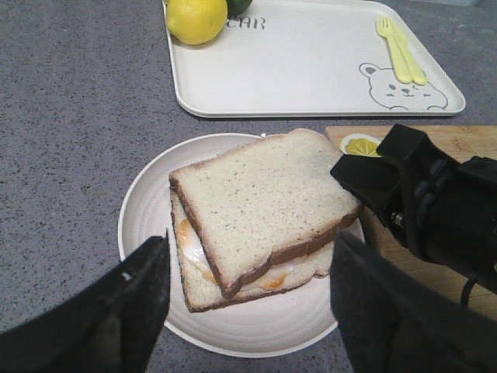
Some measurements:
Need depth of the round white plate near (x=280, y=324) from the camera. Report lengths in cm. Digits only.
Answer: 28.4
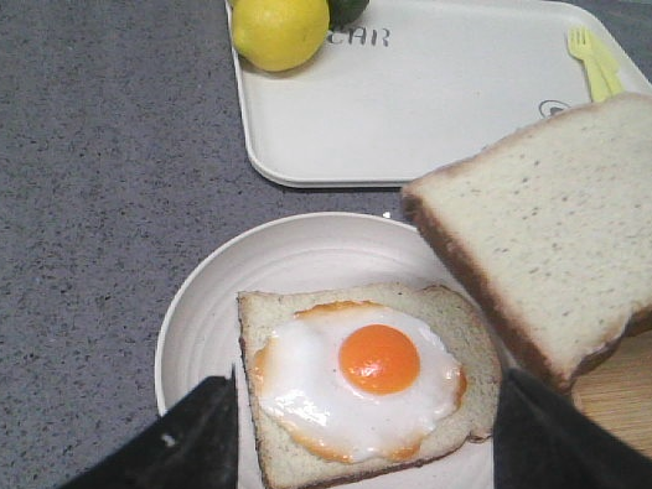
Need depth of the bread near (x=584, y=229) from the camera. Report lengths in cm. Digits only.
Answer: 24.8
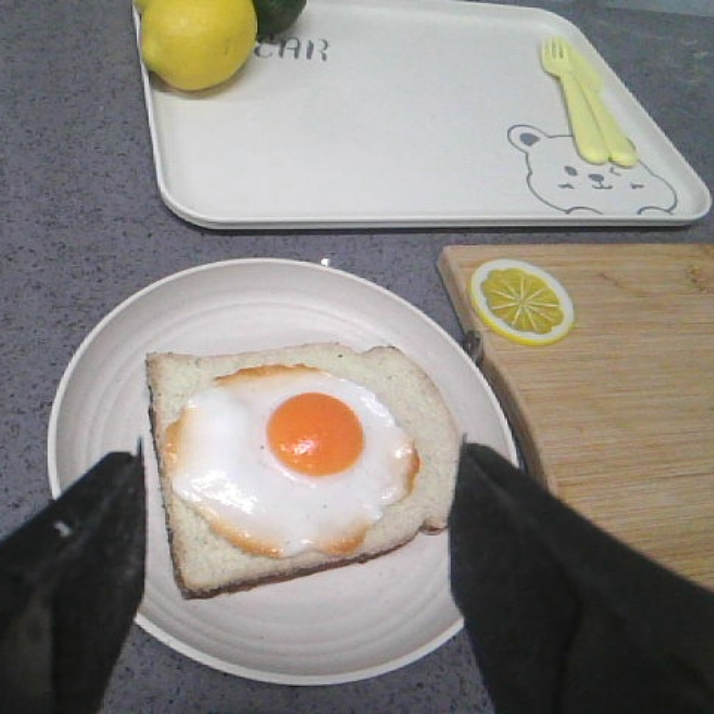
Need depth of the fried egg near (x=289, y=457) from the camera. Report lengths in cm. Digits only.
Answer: 30.0
